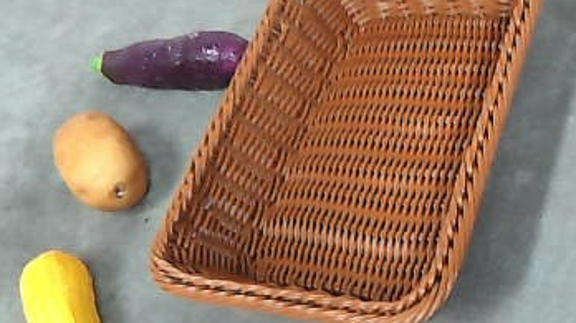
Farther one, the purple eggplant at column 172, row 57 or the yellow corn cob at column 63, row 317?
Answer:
the purple eggplant
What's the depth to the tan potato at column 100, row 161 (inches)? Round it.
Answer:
21 in
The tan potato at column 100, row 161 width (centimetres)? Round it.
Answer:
6 cm
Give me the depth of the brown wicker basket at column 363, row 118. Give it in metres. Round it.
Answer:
0.51 m
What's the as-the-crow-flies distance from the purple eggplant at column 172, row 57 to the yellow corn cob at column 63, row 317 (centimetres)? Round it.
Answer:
22 cm
